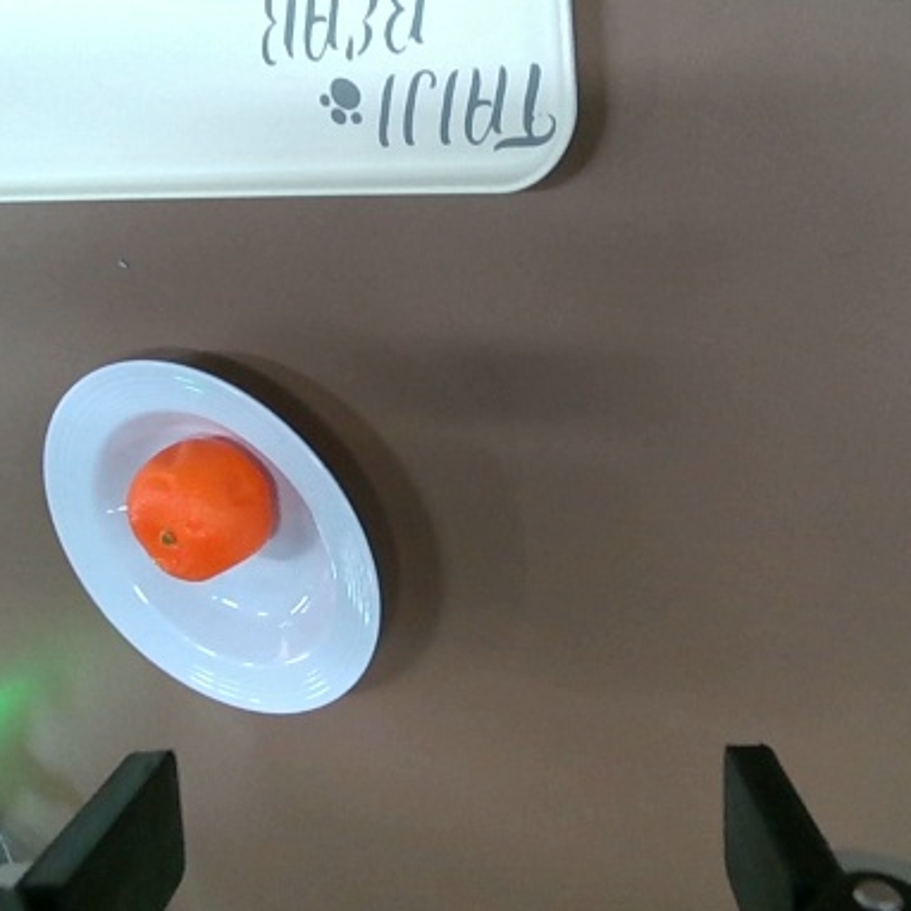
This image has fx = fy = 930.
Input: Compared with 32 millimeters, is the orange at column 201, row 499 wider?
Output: Yes.
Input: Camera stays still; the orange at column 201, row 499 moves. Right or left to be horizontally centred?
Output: right
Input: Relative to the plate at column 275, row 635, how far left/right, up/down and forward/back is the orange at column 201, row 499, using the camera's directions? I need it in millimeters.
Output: 19 left; 84 up; 69 back
